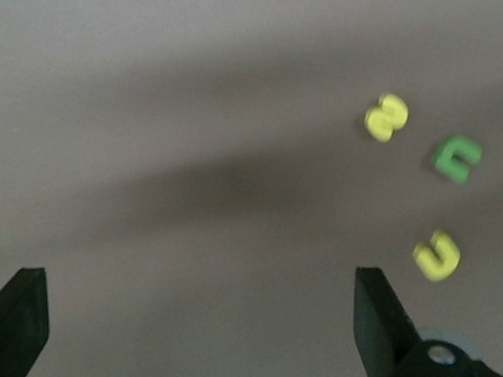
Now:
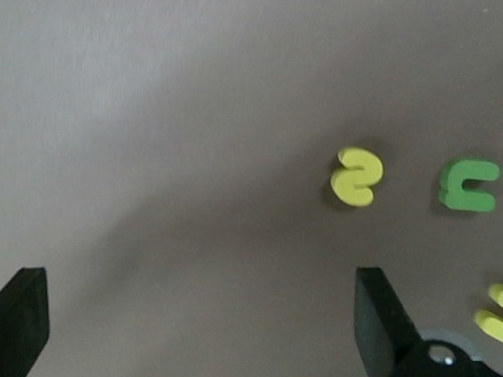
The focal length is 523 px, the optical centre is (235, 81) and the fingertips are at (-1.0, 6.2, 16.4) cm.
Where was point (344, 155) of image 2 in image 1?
[385, 97]
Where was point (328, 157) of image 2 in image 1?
[371, 96]
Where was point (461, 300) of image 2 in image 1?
[412, 233]
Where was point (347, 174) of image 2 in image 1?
[379, 114]
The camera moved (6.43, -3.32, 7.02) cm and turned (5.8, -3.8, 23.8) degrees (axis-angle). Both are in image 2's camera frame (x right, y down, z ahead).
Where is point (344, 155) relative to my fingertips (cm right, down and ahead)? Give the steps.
In image 1: (385, 97)
Lens distortion: small
With the camera's turn undone = (385, 97) rotated by (-5.8, 3.8, -23.8) degrees = (427, 79)
Disparity in x = 427 − 344 = 83 px
Pixels from centre = 427 − 235 = 192 px
Depth = (focal length × move right − pixels from centre × move ahead) ÷ disparity = (523 × 6.43 − 192 × 7.02) ÷ 83 = (3362.89 − 1347.84) ÷ 83 = 2015.05 ÷ 83 = 24.3 cm
Right of the camera = (x − centre x) × depth ÷ focal length = (344 − 235) × 24.3 ÷ 523 = 5.1 cm
Down from the camera = (y − centre y) × depth ÷ focal length = (155 − 81) × 24.3 ÷ 523 = 3.4 cm
From the fingertips = (right, down, depth) − fingertips = (5.1, 3.4, 24.3) − (-1.0, 6.2, 16.4) = (6.1, -2.8, 7.9) cm
If I closed now, would that point be between the fingertips? no
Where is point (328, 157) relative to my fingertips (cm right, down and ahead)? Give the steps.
In image 1: (371, 96)
Lens distortion: small
With the camera's turn undone = (371, 96) rotated by (-5.8, 3.8, -23.8) degrees = (413, 84)
Disparity in x = 413 − 328 = 85 px
Pixels from centre = 413 − 235 = 178 px
Depth = (focal length × move right − pixels from centre × move ahead) ÷ disparity = (523 × 6.43 − 178 × 7.02) ÷ 85 = (3362.89 − 1249.56) ÷ 85 = 2113.33 ÷ 85 = 24.9 cm
Right of the camera = (x − centre x) × depth ÷ focal length = (328 − 235) × 24.9 ÷ 523 = 4.4 cm
Down from the camera = (y − centre y) × depth ÷ focal length = (157 − 81) × 24.9 ÷ 523 = 3.6 cm
From the fingertips = (right, down, depth) − fingertips = (4.4, 3.6, 24.9) − (-1.0, 6.2, 16.4) = (5.4, -2.6, 8.5) cm
If I closed now, would that point be between the fingertips? no
